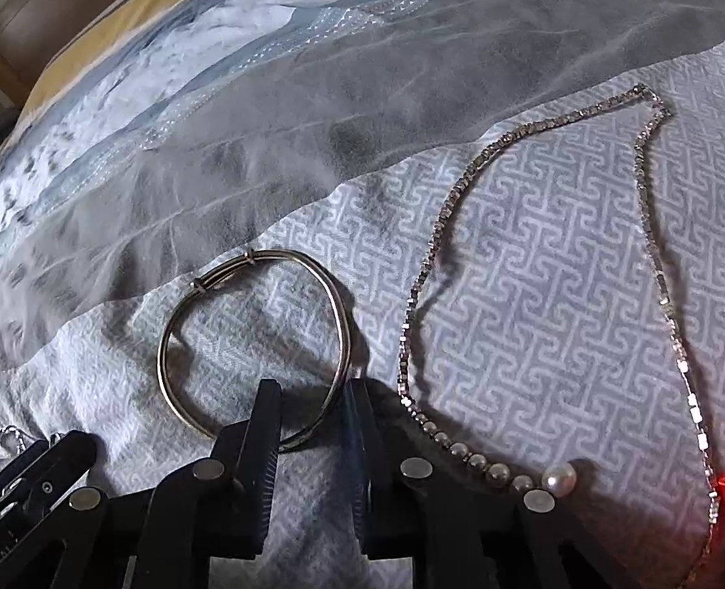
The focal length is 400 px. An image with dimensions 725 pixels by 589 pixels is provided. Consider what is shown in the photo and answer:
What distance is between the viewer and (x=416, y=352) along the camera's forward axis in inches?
3.85

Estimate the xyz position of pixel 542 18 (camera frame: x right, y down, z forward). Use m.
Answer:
(0.093, -0.132, 0.149)

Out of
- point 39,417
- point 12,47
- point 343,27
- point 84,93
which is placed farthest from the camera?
point 12,47

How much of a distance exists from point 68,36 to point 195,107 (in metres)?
1.51

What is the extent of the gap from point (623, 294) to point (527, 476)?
47 mm

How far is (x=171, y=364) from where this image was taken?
12.6cm

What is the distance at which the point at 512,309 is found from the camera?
0.305 feet

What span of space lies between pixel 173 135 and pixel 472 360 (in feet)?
0.78

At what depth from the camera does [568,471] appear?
71 millimetres

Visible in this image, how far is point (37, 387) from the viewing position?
0.15 meters

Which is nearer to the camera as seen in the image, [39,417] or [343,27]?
[39,417]

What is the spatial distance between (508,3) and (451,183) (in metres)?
0.14

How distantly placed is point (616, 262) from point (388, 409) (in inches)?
2.67

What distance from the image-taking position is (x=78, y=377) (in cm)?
13.9

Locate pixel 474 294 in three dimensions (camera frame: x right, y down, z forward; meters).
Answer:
(0.028, 0.000, 0.099)

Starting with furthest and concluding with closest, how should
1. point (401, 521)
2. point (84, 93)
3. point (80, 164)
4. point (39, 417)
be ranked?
point (84, 93)
point (80, 164)
point (39, 417)
point (401, 521)

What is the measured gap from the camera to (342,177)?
0.14 meters

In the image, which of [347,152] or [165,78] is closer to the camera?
[347,152]

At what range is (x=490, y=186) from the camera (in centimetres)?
11.1

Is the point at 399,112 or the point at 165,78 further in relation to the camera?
the point at 165,78

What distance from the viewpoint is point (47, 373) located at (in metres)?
0.15

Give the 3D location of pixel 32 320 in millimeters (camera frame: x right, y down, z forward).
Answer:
(-195, 17, 181)

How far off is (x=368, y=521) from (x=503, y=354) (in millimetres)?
48
